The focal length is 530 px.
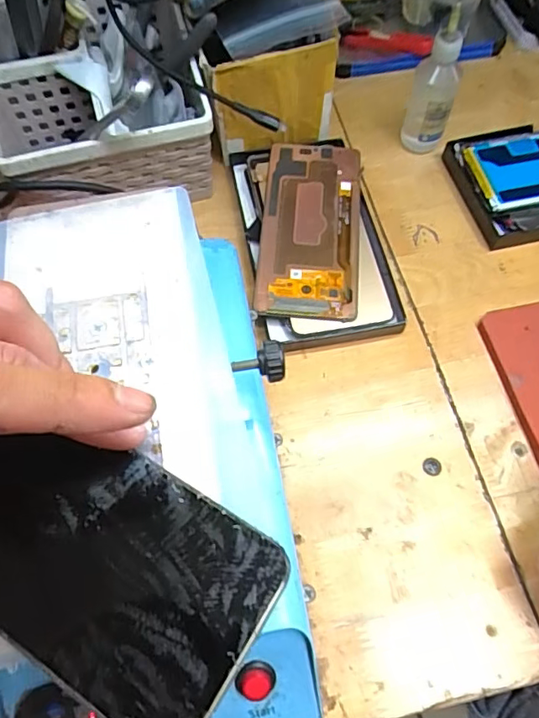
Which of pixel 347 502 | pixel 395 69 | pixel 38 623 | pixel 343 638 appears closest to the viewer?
pixel 38 623

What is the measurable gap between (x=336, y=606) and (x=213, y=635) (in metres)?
0.150

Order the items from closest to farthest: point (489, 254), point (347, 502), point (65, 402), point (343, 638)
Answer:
point (65, 402) < point (343, 638) < point (347, 502) < point (489, 254)

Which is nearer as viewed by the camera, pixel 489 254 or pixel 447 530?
pixel 447 530

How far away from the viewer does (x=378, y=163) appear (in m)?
0.432

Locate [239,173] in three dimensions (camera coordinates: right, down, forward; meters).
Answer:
(-0.025, -0.153, 0.434)

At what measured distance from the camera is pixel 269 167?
412 millimetres

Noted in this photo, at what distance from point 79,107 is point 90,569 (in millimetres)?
352

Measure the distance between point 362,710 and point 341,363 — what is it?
199 millimetres

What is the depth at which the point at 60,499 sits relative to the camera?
18.4 centimetres

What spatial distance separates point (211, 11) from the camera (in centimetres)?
33.1

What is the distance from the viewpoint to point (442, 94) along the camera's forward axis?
382mm

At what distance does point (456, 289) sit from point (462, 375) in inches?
2.63

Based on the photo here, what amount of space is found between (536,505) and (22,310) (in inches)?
11.70

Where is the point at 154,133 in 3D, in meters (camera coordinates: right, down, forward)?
(-0.078, -0.152, 0.355)

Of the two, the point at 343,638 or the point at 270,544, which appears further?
the point at 343,638

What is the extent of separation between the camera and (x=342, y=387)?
35.2cm

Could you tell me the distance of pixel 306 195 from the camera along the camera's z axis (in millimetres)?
398

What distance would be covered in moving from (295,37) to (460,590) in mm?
371

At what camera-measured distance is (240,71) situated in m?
0.359

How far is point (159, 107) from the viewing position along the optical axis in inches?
15.78

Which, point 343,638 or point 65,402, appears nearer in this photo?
point 65,402

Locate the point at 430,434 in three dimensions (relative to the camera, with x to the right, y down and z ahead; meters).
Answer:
(0.102, 0.048, 0.335)
